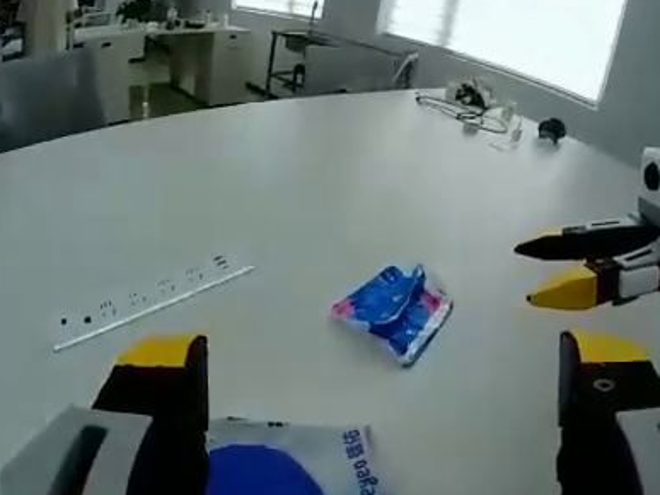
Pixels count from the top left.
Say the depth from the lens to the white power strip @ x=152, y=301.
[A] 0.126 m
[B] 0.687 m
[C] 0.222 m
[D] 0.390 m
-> D
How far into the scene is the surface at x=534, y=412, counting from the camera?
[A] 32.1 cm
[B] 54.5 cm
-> A
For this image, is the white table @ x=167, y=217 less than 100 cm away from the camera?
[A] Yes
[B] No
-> A
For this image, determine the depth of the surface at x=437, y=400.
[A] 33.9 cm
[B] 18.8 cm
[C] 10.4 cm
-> A
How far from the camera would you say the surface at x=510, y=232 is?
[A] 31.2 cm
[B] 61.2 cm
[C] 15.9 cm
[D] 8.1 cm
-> B
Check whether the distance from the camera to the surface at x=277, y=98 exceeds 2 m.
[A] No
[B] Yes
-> B
